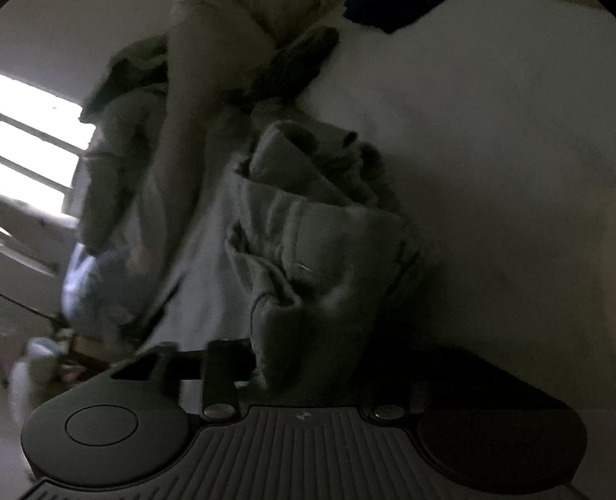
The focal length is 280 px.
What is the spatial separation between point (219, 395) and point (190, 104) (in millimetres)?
619

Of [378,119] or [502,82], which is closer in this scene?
[502,82]

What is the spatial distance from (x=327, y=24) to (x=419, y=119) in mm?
557

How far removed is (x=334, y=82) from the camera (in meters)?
0.317

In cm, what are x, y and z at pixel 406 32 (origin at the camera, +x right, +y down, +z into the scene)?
(10.8, -24.0, 22.6)

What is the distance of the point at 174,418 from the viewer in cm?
5.0

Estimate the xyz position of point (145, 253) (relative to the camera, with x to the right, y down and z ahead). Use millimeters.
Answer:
(-376, -12, 613)

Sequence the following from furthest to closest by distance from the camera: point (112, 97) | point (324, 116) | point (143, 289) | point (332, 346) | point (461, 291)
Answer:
point (143, 289)
point (112, 97)
point (324, 116)
point (461, 291)
point (332, 346)

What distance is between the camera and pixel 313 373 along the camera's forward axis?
8.0 centimetres

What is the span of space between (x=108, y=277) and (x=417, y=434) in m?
0.827

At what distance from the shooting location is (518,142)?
0.346ft

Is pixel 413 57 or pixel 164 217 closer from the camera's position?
pixel 413 57

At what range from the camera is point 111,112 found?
52.2cm

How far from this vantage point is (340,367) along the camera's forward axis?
0.080 meters

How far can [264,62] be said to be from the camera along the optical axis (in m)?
0.565

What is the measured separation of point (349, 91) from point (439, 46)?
11.7cm

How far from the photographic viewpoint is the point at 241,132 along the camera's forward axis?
398 millimetres

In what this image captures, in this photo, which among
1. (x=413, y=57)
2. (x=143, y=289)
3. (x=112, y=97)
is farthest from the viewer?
(x=143, y=289)

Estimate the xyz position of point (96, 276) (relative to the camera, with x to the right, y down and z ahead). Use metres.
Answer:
(-0.597, 0.052, 0.678)

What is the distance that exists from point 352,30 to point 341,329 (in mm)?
484

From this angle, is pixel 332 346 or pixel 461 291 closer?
pixel 332 346

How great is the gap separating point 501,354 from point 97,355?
156.5 centimetres

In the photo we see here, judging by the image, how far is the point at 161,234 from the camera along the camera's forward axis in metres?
0.600
